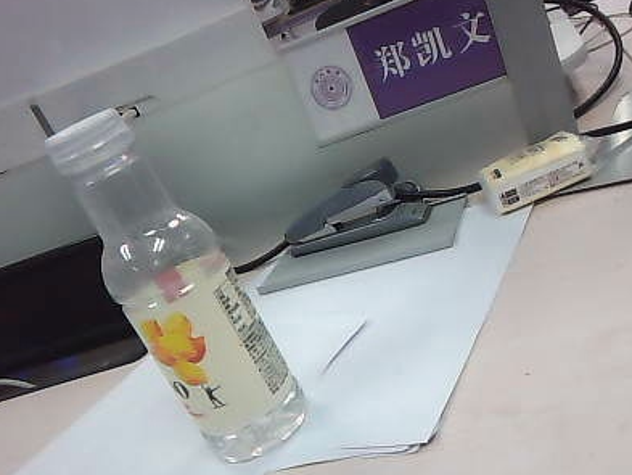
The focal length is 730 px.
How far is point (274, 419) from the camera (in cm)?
42.1
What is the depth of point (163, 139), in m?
0.684
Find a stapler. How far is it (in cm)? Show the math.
Position in the image: (365, 210)
Endpoints: (346, 182), (363, 239)
Apparent size = √((363 − 346)² + (239 − 182)²) = 59 px
Actual size ≈ 5.2 cm
Distance from the camera = focal length × actual size / apparent size = 730 × 5.2 / 59 = 64.3 cm
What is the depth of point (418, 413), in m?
0.401
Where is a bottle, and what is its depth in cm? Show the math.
Position in the image: (169, 276)
Endpoints: (82, 121), (266, 450)
Apparent size = √((266 − 82)² + (450 − 121)²) = 377 px
Actual size ≈ 20.1 cm
Distance from the camera = focal length × actual size / apparent size = 730 × 20.1 / 377 = 38.9 cm
